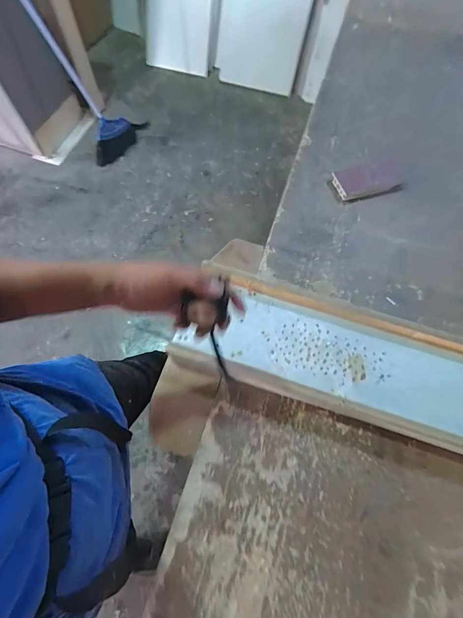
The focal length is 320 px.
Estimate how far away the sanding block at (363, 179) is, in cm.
74.1
